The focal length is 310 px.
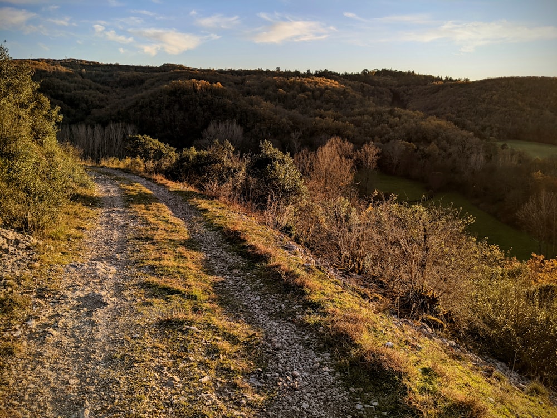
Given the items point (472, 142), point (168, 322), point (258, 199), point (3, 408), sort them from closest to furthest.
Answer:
point (3, 408) < point (168, 322) < point (258, 199) < point (472, 142)

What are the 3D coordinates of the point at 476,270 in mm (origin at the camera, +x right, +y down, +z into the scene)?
(7332, 2258, 11328)

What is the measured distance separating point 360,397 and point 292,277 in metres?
4.17

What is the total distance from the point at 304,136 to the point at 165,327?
60.7m

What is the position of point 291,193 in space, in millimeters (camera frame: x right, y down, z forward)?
(748, -915, 18266)

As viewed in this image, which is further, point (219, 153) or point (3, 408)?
point (219, 153)

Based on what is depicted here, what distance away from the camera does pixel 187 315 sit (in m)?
6.84

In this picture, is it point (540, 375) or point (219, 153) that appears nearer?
point (540, 375)

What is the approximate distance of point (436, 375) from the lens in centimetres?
576

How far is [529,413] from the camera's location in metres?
5.73

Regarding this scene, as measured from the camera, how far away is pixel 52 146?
51.0 feet

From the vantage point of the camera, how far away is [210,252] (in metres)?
11.0

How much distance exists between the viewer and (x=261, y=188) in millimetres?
19125

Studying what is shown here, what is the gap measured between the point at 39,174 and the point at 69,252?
12.6ft

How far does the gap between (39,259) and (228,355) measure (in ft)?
19.8

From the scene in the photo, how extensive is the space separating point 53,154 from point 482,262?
21.5 m

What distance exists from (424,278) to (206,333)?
7664 mm

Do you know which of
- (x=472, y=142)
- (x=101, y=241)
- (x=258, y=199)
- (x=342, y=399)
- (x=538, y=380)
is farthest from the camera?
(x=472, y=142)

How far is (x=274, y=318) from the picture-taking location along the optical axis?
7363 millimetres

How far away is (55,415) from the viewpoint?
161 inches

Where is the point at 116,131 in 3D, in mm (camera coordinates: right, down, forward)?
(-29456, -13995, 55500)

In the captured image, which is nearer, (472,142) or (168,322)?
(168,322)

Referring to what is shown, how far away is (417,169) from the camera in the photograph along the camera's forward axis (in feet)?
175
